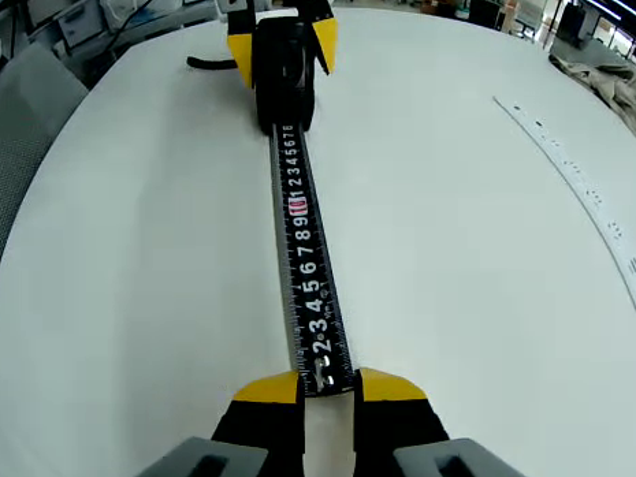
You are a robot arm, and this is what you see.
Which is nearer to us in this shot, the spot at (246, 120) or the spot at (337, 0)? The spot at (246, 120)
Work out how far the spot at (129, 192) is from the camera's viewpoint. 19.2 cm
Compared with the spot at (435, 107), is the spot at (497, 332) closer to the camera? Yes
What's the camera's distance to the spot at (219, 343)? 13.5 cm
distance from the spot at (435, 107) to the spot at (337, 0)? 456.0 cm
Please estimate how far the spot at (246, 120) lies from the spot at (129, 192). 11.8 cm
